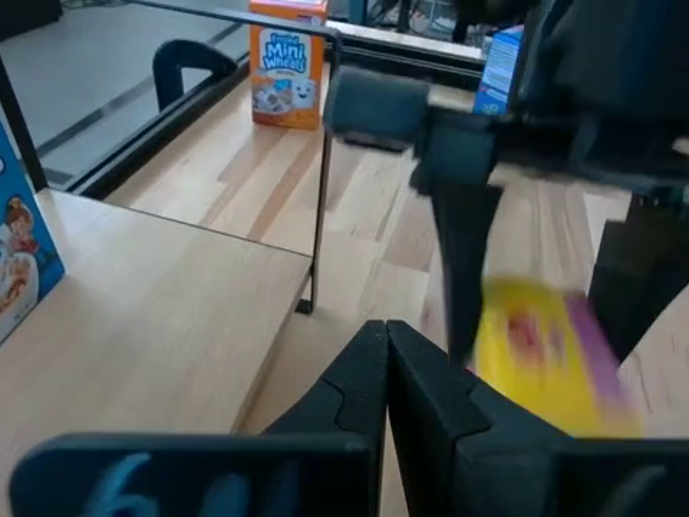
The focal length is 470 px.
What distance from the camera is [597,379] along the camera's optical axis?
0.141m

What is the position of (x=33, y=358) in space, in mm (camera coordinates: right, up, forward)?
(-151, -48, 224)

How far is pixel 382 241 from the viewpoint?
383 millimetres

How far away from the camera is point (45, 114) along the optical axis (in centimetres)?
214.2

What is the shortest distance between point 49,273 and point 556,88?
25.6cm

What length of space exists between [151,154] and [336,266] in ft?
0.724

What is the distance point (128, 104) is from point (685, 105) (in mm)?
2562

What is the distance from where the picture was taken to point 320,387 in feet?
0.234

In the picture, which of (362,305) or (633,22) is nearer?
(633,22)

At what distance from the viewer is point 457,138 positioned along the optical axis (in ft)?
0.487

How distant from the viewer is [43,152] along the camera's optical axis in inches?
75.26

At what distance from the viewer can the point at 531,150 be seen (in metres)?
0.155

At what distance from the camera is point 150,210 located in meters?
0.386

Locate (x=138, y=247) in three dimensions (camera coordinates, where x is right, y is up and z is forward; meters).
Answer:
(-0.127, 0.007, 0.286)

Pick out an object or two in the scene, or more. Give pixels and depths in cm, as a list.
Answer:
- shelf (174, 289): 26.4 cm

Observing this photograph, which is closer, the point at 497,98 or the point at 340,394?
the point at 340,394

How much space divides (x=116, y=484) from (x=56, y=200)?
0.333m
